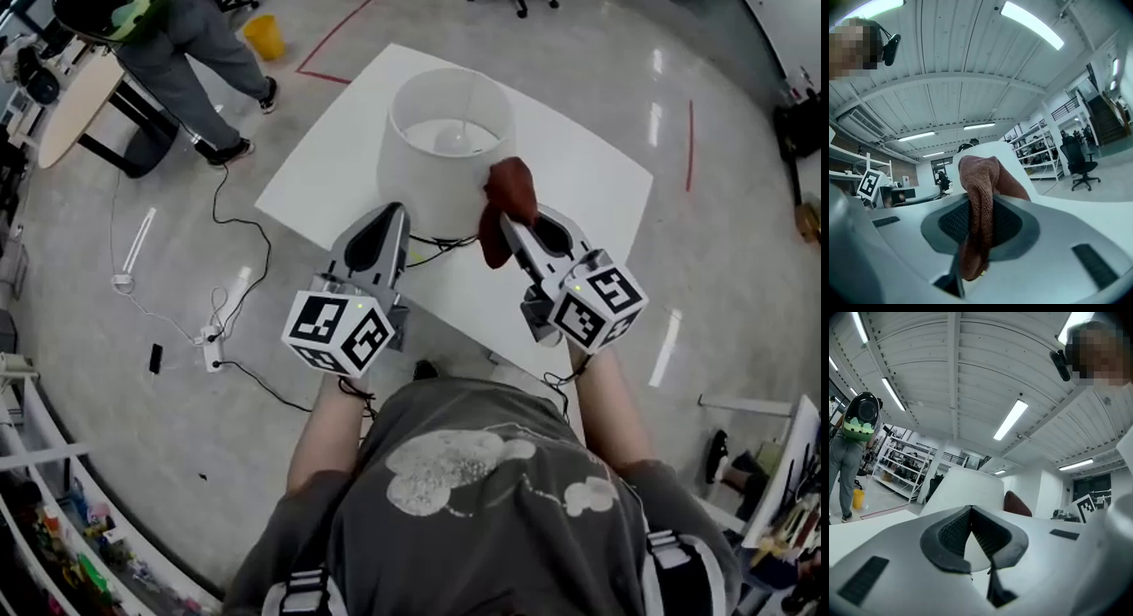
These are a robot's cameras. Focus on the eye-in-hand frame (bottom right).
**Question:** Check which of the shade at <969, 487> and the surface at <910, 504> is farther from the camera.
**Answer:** the surface at <910, 504>

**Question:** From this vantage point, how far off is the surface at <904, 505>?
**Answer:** around 1.80 meters

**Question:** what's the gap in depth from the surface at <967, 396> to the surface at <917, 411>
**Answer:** around 0.72 meters

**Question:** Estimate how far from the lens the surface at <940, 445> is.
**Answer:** around 3.25 meters

